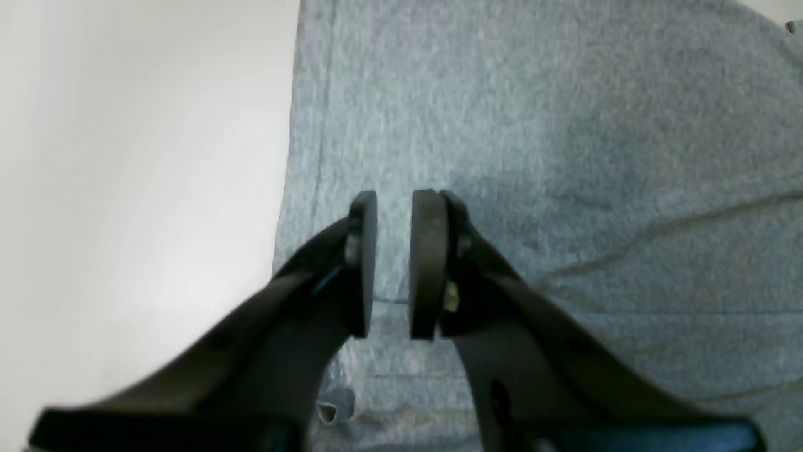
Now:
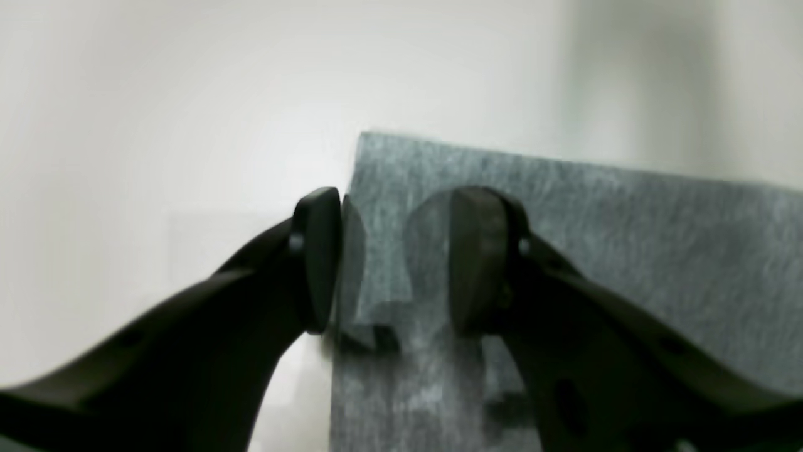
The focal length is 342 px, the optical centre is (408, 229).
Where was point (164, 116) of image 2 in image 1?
out of view
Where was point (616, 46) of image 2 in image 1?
out of view
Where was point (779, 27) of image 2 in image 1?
out of view
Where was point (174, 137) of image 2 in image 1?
out of view
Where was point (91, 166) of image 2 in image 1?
out of view
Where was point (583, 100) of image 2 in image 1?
out of view
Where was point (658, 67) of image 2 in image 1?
out of view
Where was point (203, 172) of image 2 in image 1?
out of view
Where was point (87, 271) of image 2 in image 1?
out of view
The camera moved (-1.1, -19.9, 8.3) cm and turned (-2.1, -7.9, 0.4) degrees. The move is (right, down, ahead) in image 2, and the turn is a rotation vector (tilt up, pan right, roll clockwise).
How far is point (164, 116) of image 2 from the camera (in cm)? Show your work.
Same point in image 1: out of view, so can't triangulate
Estimated depth ≈ 13.2 cm
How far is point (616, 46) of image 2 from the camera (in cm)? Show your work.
Same point in image 1: out of view, so can't triangulate
Estimated depth ≈ 14.5 cm
